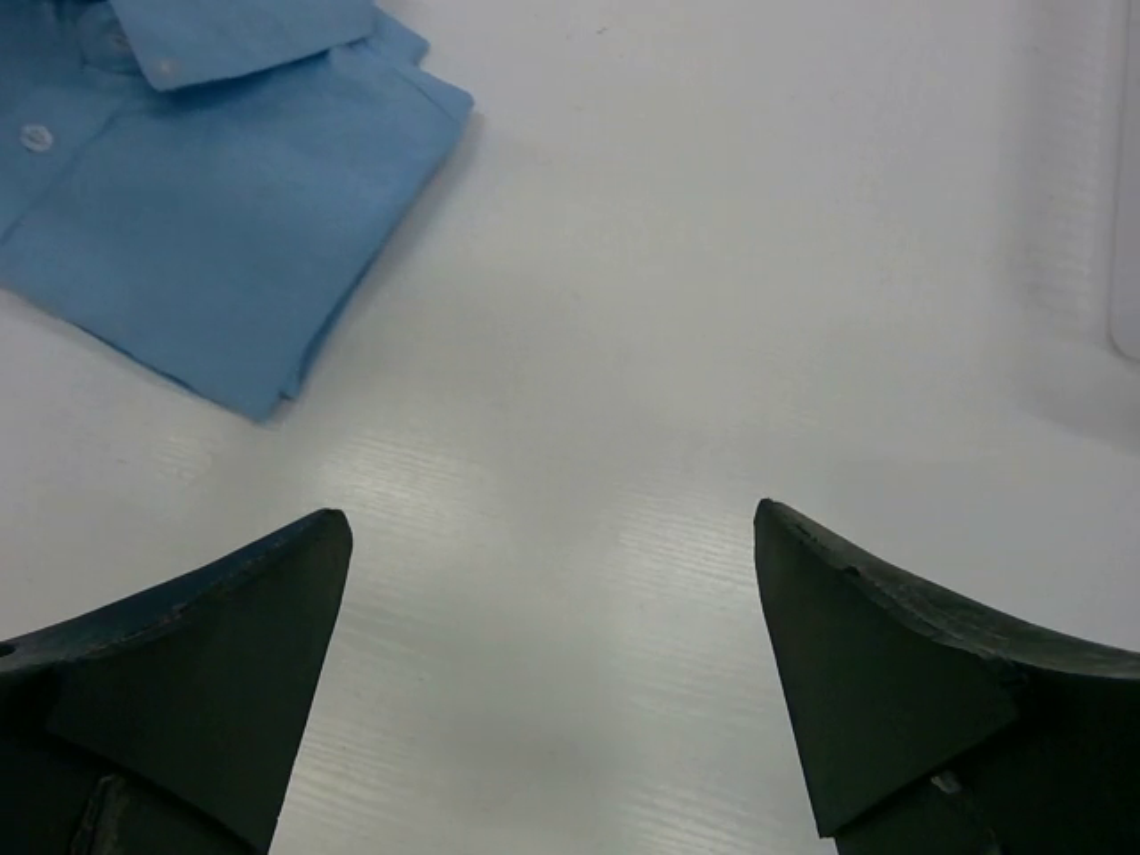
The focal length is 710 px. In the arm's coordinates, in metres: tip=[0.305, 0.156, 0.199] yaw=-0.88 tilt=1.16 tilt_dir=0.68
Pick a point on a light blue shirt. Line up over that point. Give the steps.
Light blue shirt: at (216, 214)
Spot straight below the gripper: (554, 586)
Error right in the image: about -0.167 m
Error up in the image: about 0.178 m
Image right, in the arm's axes = (cos(yaw), sin(yaw)) = (cos(-0.88), sin(-0.88)) = (0.637, -0.771)
Image up, in the arm's axes = (-sin(yaw), cos(yaw)) = (0.771, 0.637)
Move = error right * image right + error up * image up = -0.167 * (0.637, -0.771) + 0.178 * (0.771, 0.637) = (0.031, 0.242) m
New position = tip + move = (0.305, 0.156) + (0.031, 0.242) = (0.336, 0.398) m
Distance to move = sqrt(0.031^2 + 0.242^2) = 0.244 m
Lined up already (within 0.02 m)? 0.244 >= 0.02, so no
